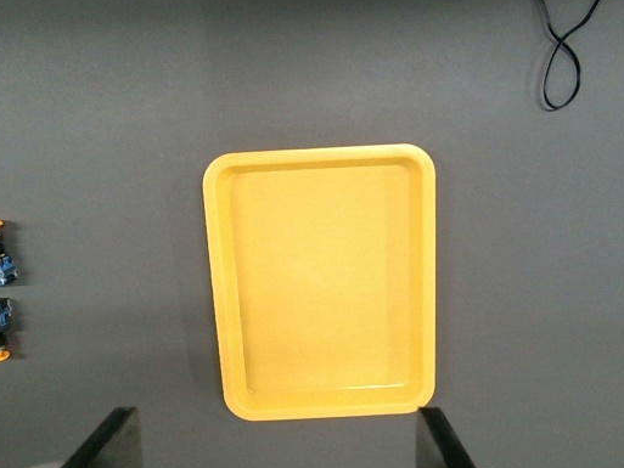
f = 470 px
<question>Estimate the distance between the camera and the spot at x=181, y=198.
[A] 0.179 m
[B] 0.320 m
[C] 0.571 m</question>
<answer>C</answer>
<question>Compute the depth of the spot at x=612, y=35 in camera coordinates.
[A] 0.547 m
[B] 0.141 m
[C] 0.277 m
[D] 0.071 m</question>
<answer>A</answer>
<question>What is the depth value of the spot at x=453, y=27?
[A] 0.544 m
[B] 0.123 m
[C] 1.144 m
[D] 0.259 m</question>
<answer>A</answer>
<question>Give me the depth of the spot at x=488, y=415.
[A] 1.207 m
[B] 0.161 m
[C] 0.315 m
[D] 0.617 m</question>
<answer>D</answer>
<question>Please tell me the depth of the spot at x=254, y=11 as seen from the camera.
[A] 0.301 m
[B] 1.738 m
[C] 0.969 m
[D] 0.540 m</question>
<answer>D</answer>
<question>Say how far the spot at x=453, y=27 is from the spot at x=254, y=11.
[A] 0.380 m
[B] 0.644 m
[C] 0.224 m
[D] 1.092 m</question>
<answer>C</answer>
